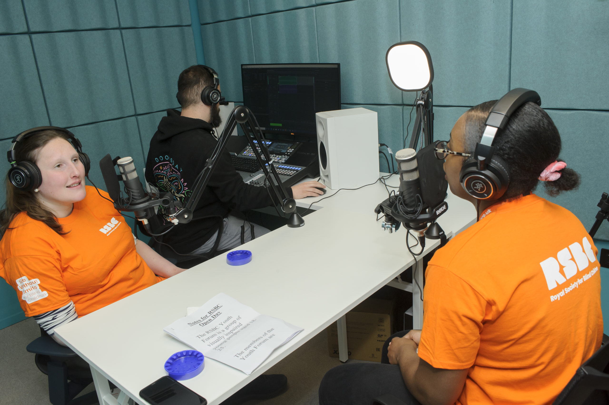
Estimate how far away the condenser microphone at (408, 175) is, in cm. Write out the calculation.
Edges: (405, 148), (412, 210)
Physical span across the view ≈ 17.4 cm
Span in the image = √((412 − 405)² + (210 − 148)²) = 62 px
Focal length ≈ 430 px
Depth = focal length × physical span / span in the image = 430 × 17.4 / 62 = 120.7 cm
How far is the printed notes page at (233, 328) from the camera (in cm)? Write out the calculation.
Edges: (164, 329), (302, 329)
Physical span across the view ≈ 36.6 cm
Span in the image = 302 − 164 = 138 px
Depth = focal length × physical span / span in the image = 430 × 36.6 / 138 = 114.0 cm
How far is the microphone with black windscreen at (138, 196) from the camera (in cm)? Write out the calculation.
Edges: (116, 162), (152, 233)
Physical span across the view ≈ 23.2 cm
Span in the image = √((152 − 116)² + (233 − 162)²) = 80 px
Depth = focal length × physical span / span in the image = 430 × 23.2 / 80 = 124.7 cm
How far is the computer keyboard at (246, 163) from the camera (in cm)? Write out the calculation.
Edges: (232, 162), (260, 167)
Physical span across the view ≈ 17.1 cm
Span in the image = √((260 − 232)² + (167 − 162)²) = 28 px
Depth = focal length × physical span / span in the image = 430 × 17.1 / 28 = 262.6 cm
